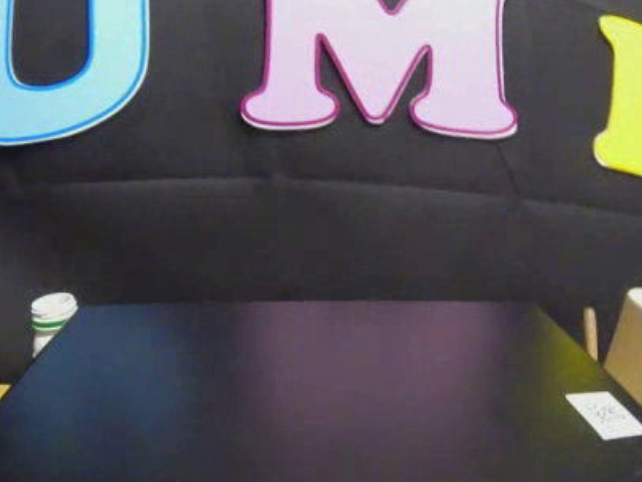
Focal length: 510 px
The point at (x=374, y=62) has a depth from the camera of 613 millimetres.
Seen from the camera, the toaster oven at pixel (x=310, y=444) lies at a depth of 186 millimetres.
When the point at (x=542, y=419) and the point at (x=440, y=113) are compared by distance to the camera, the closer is the point at (x=542, y=419).
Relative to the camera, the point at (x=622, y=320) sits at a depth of 501 millimetres.
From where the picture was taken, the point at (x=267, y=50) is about 588 millimetres away.
